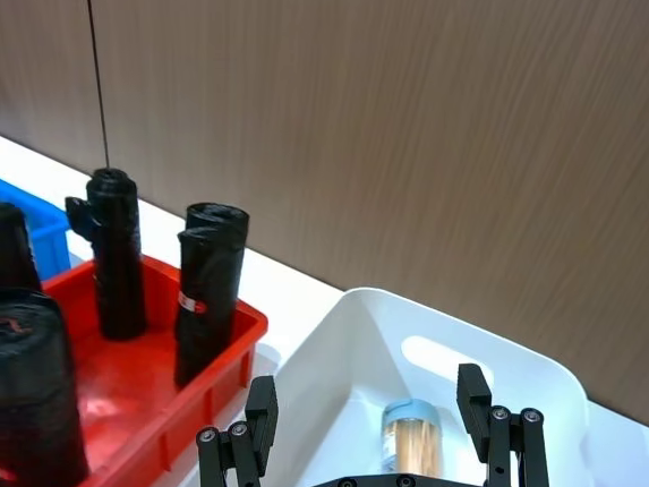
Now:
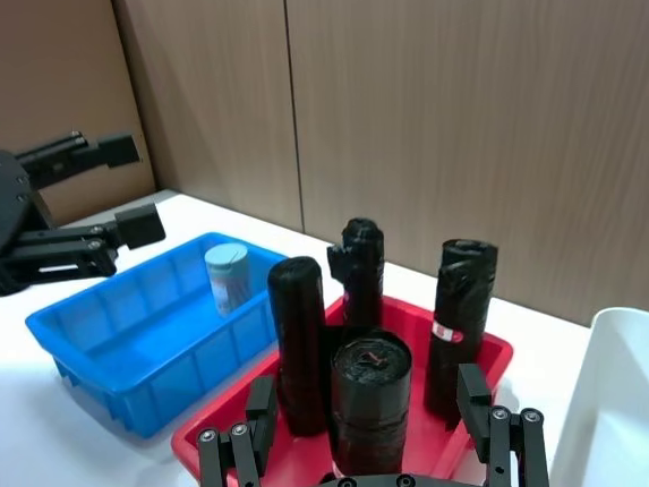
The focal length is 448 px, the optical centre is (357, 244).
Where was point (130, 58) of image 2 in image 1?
out of view
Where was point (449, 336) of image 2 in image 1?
[191, 307]
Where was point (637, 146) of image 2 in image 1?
[419, 130]
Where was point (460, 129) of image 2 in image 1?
[264, 89]
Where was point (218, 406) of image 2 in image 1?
out of view
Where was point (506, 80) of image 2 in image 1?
[307, 43]
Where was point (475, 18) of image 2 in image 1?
out of view
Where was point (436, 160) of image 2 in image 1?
[241, 119]
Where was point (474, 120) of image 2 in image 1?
[276, 81]
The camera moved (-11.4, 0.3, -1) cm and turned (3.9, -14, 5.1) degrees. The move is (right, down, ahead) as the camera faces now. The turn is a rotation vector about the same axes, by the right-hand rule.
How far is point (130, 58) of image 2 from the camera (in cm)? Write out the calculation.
Same point in image 1: out of view, so can't triangulate
Depth ≈ 81.5 cm
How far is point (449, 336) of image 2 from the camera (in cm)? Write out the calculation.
Same point in image 1: (191, 307)
Lens distortion: small
Without the rotation = (191, 307) rotated by (-3.9, 14, -5.1) degrees = (313, 343)
Shift in x = 313 − 449 = -136 px
Pixels from centre = 313 − 357 = -44 px
Depth = (focal length × move right − pixels from centre × move ahead) / shift = (448 × (-11.4) − (-44) × (-1)) / (-136) = (-5107.2 − 44) / (-136) = -5151.2 / (-136) = 37.9 cm
